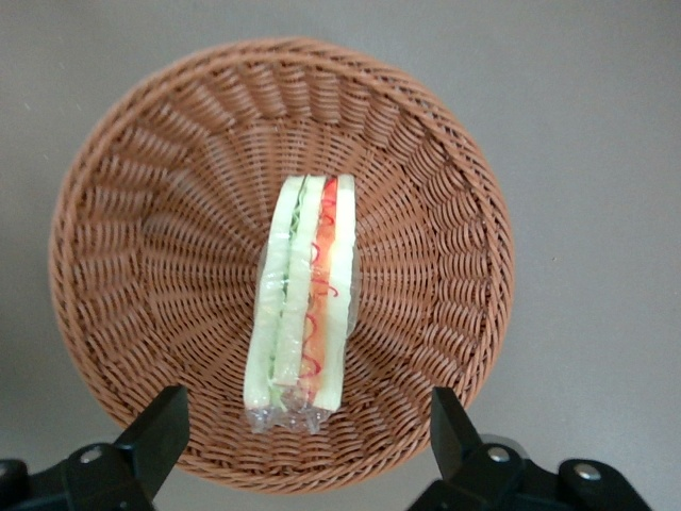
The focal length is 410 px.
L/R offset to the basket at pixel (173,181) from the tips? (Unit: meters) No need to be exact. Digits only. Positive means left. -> +0.11
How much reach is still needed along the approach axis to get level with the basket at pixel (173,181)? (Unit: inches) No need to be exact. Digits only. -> 6
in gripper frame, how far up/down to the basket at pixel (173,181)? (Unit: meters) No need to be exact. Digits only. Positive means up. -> +0.09
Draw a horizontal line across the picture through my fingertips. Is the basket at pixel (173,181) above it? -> yes
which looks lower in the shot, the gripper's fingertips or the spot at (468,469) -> the spot at (468,469)
